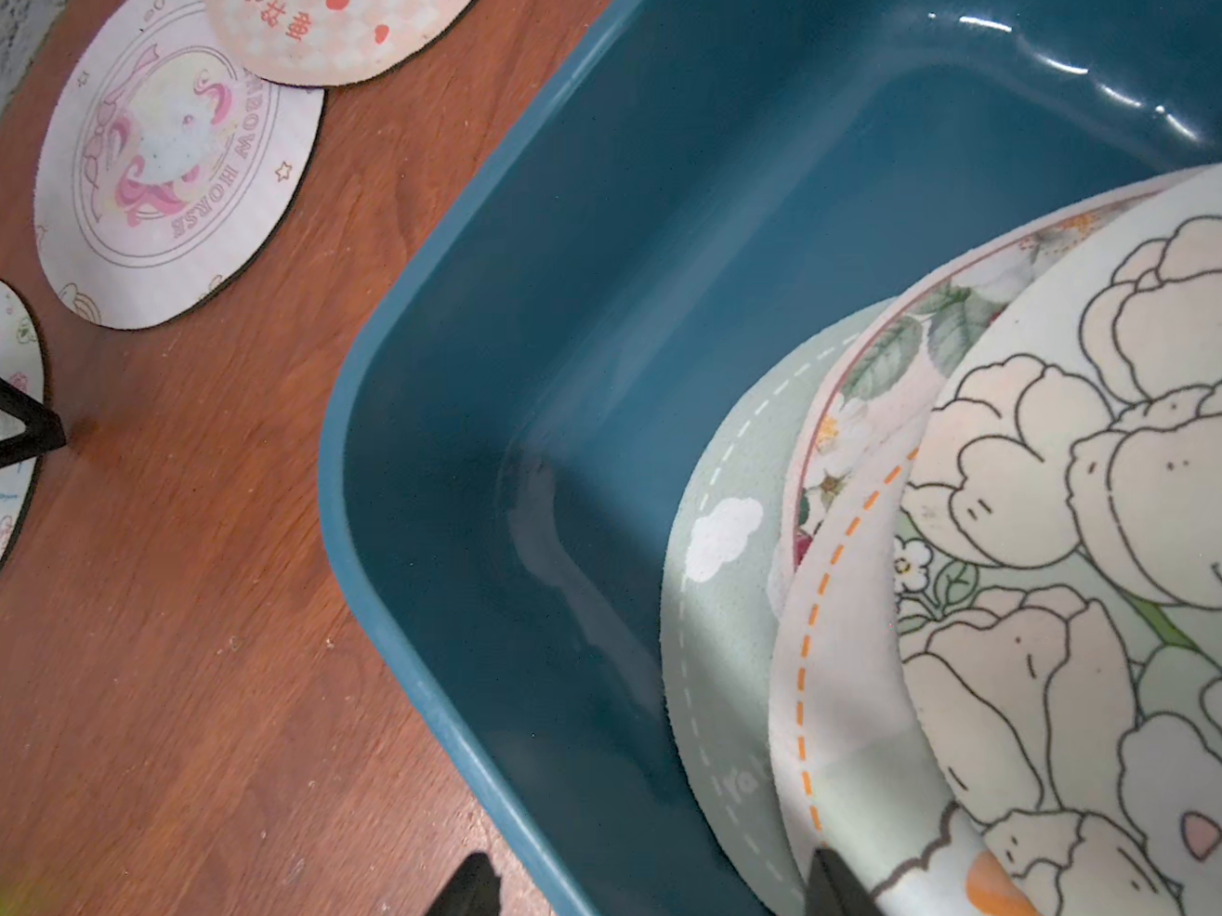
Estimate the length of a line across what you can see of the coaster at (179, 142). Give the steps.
Physical span ~ 12.7 cm
Edge pixels: (58, 295), (238, 63)
Apparent span = sqrt((238 - 58)**2 + (295 - 63)**2) = 294 px
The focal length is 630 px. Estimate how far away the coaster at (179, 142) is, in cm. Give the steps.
Depth = focal length * physical span / apparent span = 630 * 12.7 / 294 = 27.2 cm
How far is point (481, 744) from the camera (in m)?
0.130
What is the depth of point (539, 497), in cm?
20.4
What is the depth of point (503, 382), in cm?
18.6
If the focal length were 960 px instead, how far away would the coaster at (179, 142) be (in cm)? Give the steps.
Depth = focal length * physical span / apparent span = 960 * 12.7 / 294 = 41.5 cm
